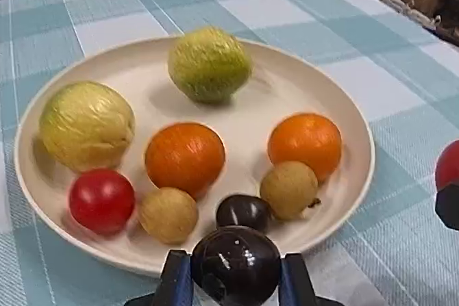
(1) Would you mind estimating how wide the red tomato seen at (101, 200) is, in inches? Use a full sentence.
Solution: Width-wise, the red tomato seen at (101, 200) comes in at 1.2 in.
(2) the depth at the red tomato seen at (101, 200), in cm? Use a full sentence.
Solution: From the lens, the red tomato seen at (101, 200) is about 17.9 cm away.
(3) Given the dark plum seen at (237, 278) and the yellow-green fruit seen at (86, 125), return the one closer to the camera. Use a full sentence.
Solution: Out of the dark plum seen at (237, 278) and the yellow-green fruit seen at (86, 125), closest to the camera is the dark plum.
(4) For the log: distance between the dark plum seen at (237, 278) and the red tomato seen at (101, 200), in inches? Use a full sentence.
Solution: The actual distance between the dark plum seen at (237, 278) and the red tomato seen at (101, 200) is close to 3.7 in.
